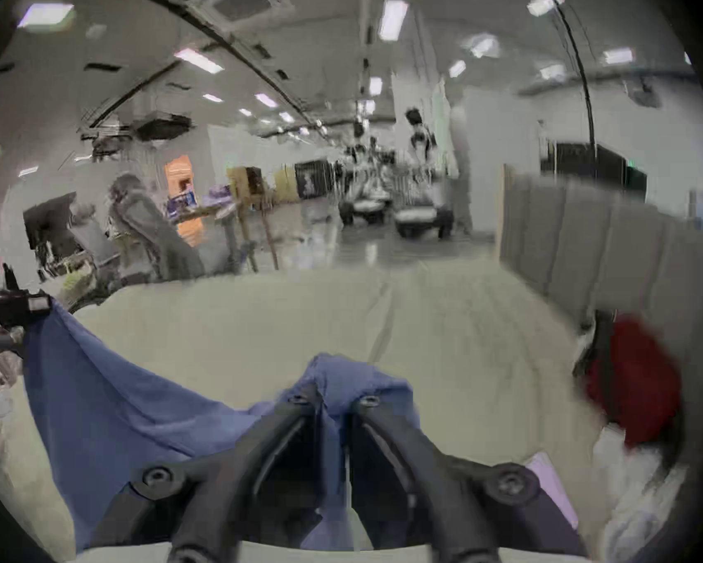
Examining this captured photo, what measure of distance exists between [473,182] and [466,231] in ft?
2.127

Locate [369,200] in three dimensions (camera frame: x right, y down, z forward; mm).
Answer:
(286, -1229, 3449)

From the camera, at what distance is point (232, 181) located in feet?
5.242

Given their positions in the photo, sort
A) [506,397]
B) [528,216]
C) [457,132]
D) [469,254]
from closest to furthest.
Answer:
1. [506,397]
2. [528,216]
3. [469,254]
4. [457,132]

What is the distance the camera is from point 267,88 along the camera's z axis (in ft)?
16.799

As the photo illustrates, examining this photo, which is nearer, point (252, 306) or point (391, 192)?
point (252, 306)

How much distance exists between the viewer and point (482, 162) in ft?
7.285

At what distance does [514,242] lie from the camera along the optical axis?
2.333ft

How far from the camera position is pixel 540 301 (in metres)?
0.549

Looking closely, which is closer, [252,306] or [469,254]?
[252,306]

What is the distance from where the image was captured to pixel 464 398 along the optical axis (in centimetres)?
34.8

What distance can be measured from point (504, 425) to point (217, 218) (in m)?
1.256

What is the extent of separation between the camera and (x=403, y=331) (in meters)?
0.530

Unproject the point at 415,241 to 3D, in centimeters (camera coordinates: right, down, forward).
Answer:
(74.2, -46.1, 264.4)

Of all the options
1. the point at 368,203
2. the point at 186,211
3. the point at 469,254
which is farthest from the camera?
the point at 368,203

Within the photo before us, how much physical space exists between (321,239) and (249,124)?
246.31 inches

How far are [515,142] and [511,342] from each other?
2.817 m

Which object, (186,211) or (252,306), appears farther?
(186,211)

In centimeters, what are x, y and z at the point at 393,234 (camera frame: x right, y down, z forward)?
(54.8, -61.5, 299.7)

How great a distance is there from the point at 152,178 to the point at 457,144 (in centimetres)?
813.8

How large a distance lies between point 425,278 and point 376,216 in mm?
2819

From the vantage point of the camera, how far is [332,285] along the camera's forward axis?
30.05 inches

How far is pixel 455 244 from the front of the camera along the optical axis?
2.499 metres
